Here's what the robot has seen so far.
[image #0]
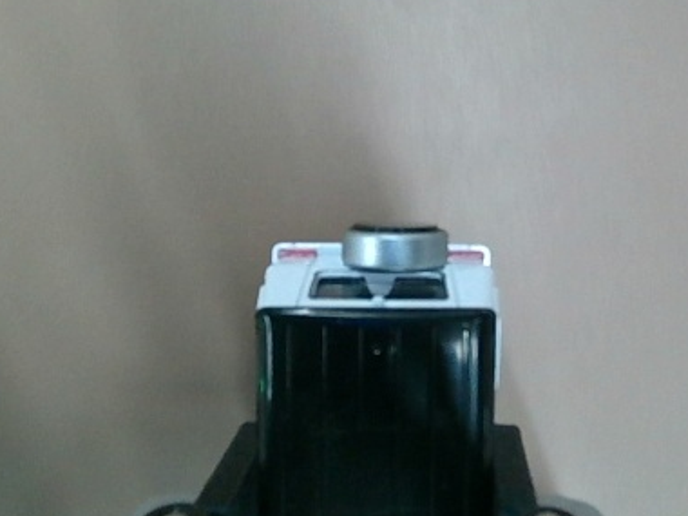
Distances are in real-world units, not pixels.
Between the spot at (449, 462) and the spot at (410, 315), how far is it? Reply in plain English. The spot at (410, 315) and the spot at (449, 462) sit about 3 centimeters from each other.
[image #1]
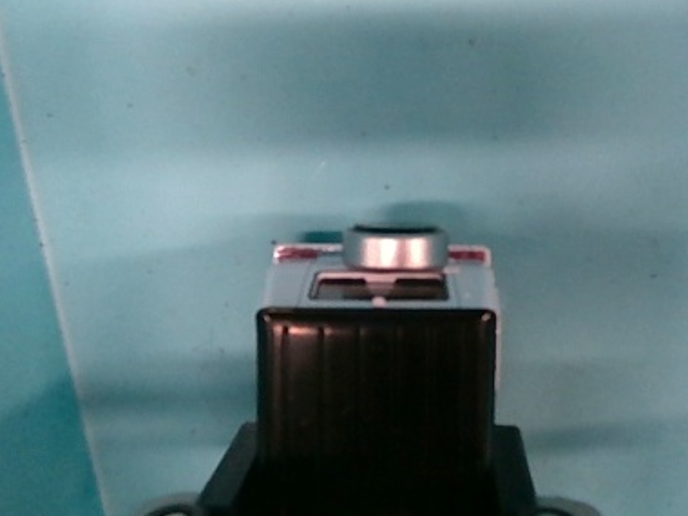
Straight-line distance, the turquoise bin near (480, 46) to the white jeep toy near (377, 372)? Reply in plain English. Going straight from the turquoise bin near (480, 46) to the white jeep toy near (377, 372) covers 7 centimeters.
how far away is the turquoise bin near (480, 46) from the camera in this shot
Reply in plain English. The image puts the turquoise bin near (480, 46) at a depth of 15 centimeters.
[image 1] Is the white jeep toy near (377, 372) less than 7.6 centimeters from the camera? nope
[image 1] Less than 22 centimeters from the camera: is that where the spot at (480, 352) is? yep
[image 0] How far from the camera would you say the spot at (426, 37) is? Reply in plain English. The spot at (426, 37) is at a depth of 28 centimeters.
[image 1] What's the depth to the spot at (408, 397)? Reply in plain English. The image puts the spot at (408, 397) at a depth of 13 centimeters.
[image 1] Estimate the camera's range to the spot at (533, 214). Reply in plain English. Looking through the camera, the spot at (533, 214) is about 17 centimeters away.
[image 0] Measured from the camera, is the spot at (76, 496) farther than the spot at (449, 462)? yep
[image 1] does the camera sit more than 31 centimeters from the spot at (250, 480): nope
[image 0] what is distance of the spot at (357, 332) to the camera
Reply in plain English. The camera sees the spot at (357, 332) at a depth of 13 centimeters.
